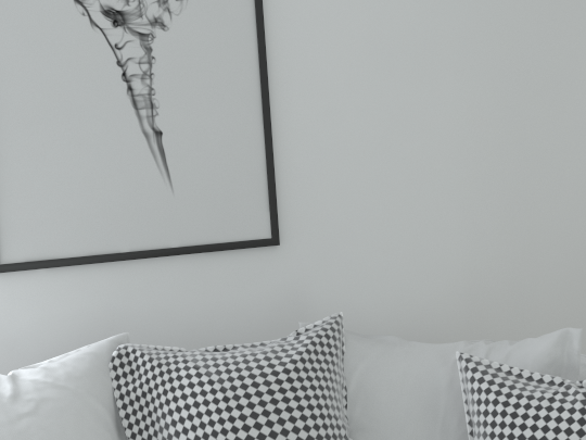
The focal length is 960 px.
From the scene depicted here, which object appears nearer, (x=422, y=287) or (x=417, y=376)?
(x=417, y=376)

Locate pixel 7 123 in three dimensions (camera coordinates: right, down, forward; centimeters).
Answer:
(-67, -23, 224)

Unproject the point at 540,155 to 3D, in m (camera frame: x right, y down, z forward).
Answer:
(0.69, -0.18, 2.75)

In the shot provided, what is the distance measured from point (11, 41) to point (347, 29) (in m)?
0.86

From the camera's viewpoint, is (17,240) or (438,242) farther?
(438,242)

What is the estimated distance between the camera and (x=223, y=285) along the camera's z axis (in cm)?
244

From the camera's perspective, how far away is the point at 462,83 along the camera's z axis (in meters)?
2.66

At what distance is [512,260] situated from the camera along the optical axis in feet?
8.95

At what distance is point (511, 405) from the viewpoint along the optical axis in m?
1.88

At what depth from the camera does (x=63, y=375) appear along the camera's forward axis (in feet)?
6.30

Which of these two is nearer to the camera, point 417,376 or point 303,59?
point 417,376

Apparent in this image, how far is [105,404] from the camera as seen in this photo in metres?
1.92

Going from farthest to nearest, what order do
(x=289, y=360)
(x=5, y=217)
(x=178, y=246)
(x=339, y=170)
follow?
(x=339, y=170), (x=178, y=246), (x=5, y=217), (x=289, y=360)

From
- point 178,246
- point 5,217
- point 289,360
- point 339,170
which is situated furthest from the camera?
point 339,170

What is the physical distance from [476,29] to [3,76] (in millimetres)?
1270

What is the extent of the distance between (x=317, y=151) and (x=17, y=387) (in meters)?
1.02

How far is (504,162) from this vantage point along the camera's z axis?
2.71 m

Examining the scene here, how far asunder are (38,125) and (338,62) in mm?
792

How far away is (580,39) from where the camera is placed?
2.78 m

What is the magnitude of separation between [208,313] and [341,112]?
24.7 inches

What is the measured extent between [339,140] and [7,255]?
2.95 feet

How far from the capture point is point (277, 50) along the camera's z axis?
2470 mm

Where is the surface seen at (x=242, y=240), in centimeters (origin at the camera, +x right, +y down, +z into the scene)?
(-13, 5, 244)
